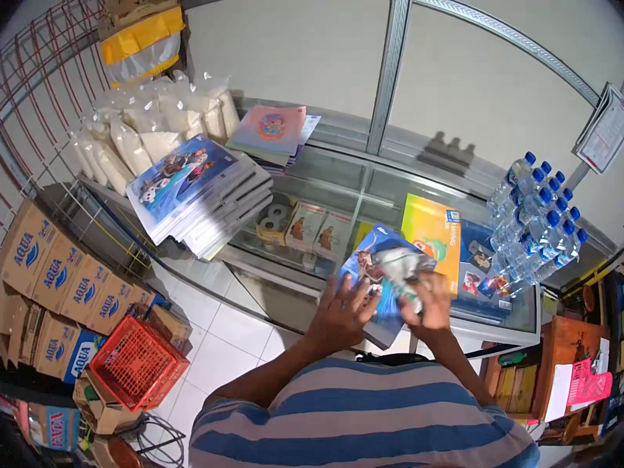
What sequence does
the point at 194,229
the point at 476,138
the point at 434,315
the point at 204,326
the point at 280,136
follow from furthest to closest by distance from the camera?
1. the point at 204,326
2. the point at 476,138
3. the point at 280,136
4. the point at 194,229
5. the point at 434,315

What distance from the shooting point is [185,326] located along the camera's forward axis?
4.445 ft

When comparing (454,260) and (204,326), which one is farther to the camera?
(204,326)

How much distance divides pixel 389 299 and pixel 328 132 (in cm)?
101.3

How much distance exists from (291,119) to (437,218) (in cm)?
52.0

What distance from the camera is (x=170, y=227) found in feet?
1.20

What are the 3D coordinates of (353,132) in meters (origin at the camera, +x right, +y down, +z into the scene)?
(0.231, -0.565, 1.238)

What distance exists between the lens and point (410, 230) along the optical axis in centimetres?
64.2

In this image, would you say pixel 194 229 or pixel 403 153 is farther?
pixel 403 153

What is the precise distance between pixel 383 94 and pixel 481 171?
0.63 m

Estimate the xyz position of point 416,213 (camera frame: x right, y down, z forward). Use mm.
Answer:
(310, -58, 665)

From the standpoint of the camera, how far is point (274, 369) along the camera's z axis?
37.0cm

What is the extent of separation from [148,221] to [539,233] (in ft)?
2.48

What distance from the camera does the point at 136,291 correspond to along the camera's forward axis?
3.744 feet

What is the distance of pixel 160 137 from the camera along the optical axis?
0.42 m

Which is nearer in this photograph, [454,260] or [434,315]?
[434,315]

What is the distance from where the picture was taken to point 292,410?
0.25m

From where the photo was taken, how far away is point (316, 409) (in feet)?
0.80

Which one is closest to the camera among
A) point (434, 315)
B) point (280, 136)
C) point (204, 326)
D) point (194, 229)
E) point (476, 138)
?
point (434, 315)

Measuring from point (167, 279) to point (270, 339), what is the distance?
953 mm

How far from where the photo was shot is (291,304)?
1270 mm

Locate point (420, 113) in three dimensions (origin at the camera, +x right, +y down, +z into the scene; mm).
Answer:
(538, -595, 998)

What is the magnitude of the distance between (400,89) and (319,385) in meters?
1.27
